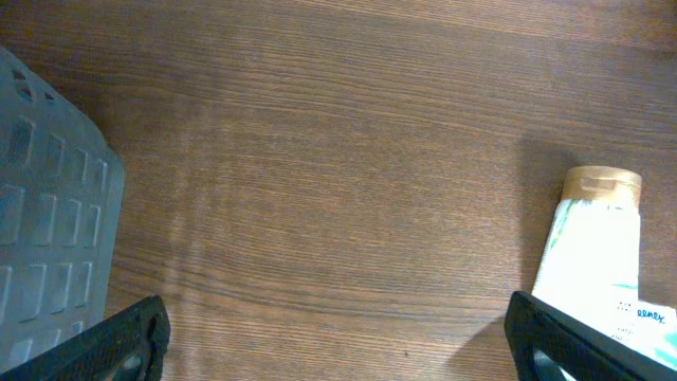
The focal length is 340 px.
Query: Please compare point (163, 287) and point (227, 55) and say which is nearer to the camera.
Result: point (163, 287)
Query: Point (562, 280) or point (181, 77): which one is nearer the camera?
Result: point (562, 280)
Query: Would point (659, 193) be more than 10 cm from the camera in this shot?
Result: yes
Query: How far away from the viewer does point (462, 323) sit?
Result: around 27.4 cm
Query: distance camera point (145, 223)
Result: around 27.8 cm
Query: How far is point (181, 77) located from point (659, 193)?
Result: around 43.9 cm
